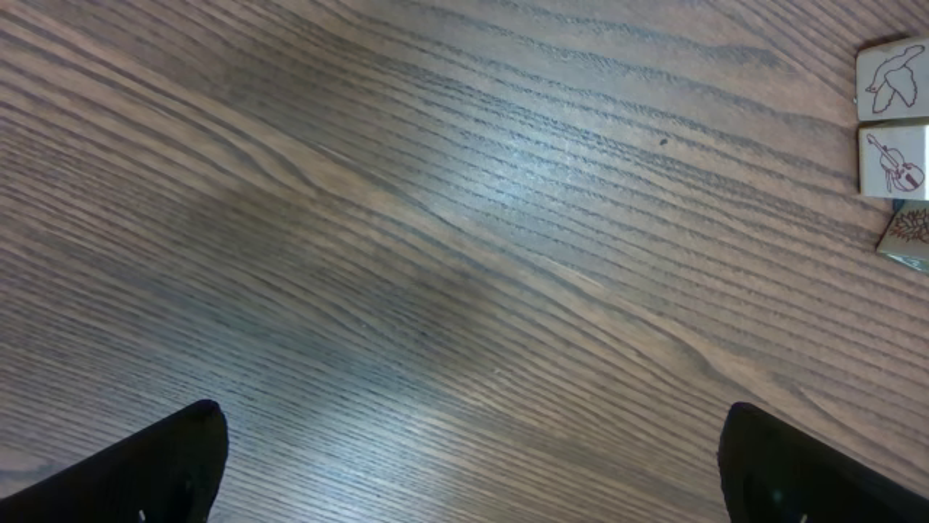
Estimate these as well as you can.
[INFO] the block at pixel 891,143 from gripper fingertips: 22 cm
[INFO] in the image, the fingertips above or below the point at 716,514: above
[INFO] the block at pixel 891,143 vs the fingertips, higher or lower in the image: higher
